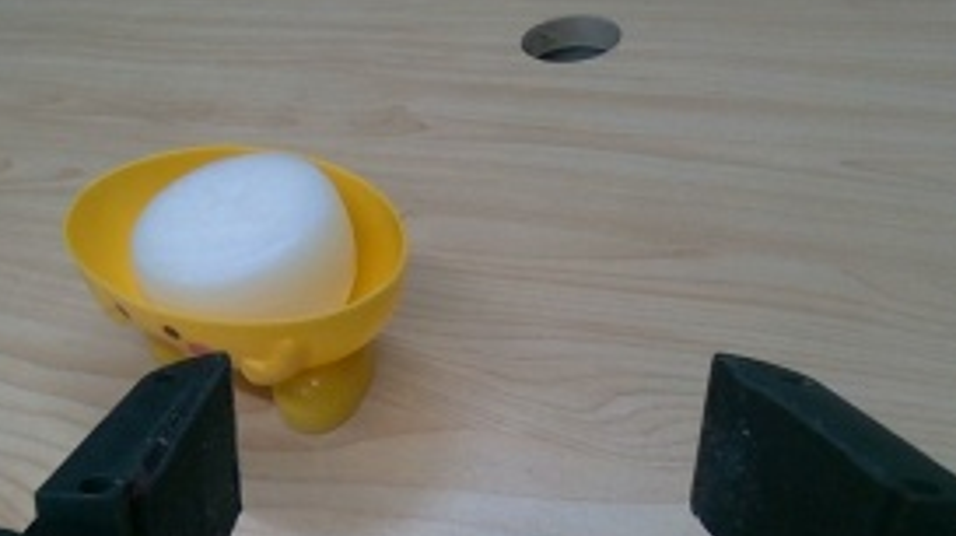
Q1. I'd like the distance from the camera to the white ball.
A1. Approximately 21.6 centimeters.

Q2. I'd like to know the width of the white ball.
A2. I'd put it at 6.4 centimeters.

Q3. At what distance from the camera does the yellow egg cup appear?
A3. It's 21.1 centimeters away.

